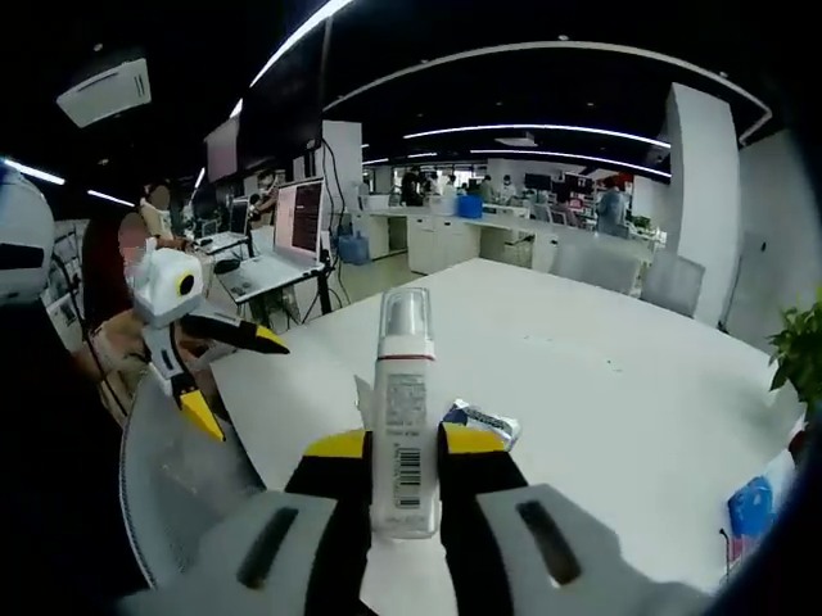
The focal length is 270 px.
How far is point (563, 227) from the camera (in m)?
2.56
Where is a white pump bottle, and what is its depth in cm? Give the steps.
Location: (406, 377)
Edge pixels: (371, 413), (427, 413)
Size in the image = 427 - 371 = 56 px
Physical size: about 2.3 cm
Distance = focal length * physical size / size in the image = 270 * 2.3 / 56 = 11.1 cm
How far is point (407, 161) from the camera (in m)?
5.07
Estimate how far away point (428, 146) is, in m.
4.96
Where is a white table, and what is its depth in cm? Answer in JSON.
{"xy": [578, 372], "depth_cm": 45.3}
